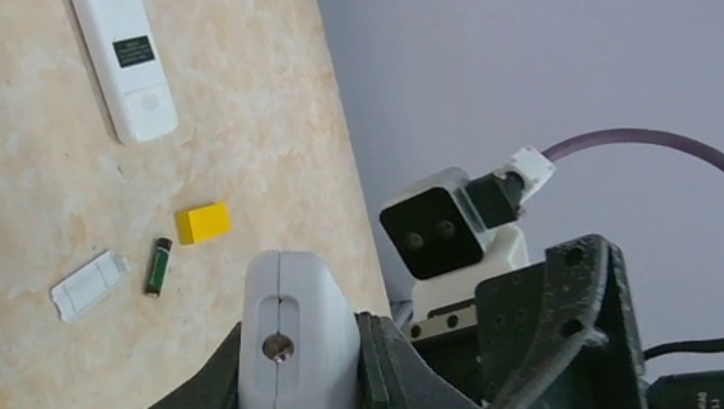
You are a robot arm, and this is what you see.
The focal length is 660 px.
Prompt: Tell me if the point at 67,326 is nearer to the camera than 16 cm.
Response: no

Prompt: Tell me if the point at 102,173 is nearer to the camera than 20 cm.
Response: no

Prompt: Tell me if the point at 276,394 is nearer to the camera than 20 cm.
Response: yes

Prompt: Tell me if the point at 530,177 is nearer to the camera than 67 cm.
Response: yes

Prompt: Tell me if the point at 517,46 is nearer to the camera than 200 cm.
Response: yes

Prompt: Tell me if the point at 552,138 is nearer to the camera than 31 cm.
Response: no

